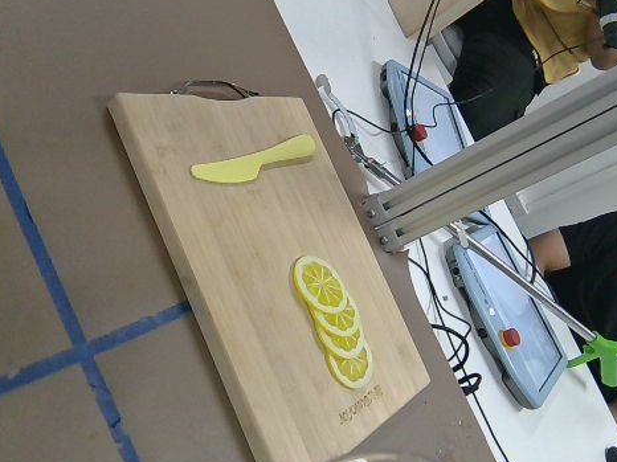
Please estimate how far the point at [505, 73] lies from the point at [29, 418]. Use millimeters. Just the number.
1346

Please estimate how far the point at [269, 134] lies from the point at [356, 287]. Use millimeters. Just the number.
170

Please estimate how far the point at [121, 39] lies from the point at [285, 437]. Use millimeters. Just the number.
353

Find the depth of the point at [121, 39]. Use millimeters. Just the number.
524

For the point at [379, 400] and the point at [29, 418], how much farther from the camera is the first (millimeters)? Just the number.
198

